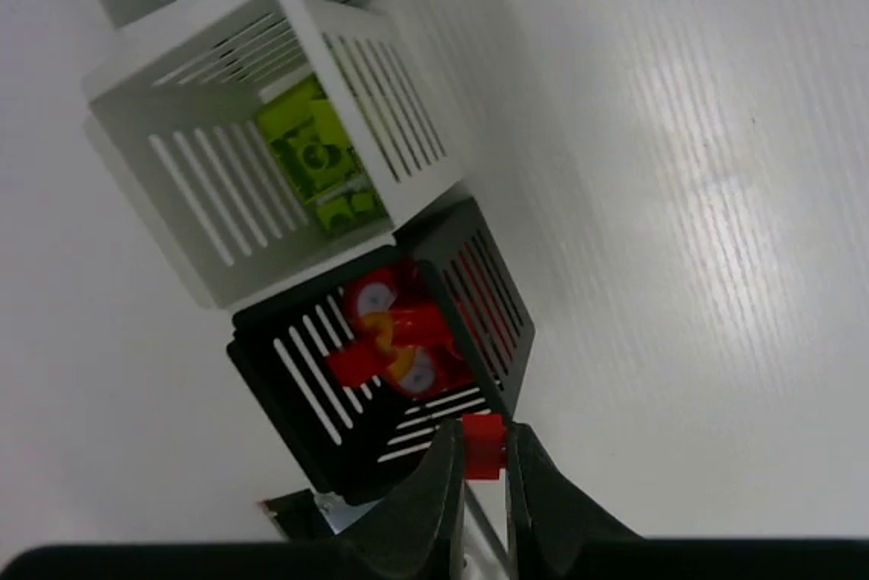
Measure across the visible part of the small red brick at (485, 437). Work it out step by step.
Actual size ≈ 1.6 cm
Edge pixels: (485, 414), (485, 480)
Size in pixels = 480 − 414 = 66 px
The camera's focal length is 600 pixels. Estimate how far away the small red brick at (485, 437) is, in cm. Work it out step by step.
Distance = focal length × actual size ÷ size in pixels = 600 × 1.6 ÷ 66 = 14.5 cm
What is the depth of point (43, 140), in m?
0.30
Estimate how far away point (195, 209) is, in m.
0.21
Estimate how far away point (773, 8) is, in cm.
23.3
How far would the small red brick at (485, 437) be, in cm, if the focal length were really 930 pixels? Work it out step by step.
Distance = focal length × actual size ÷ size in pixels = 930 × 1.6 ÷ 66 = 22.5 cm
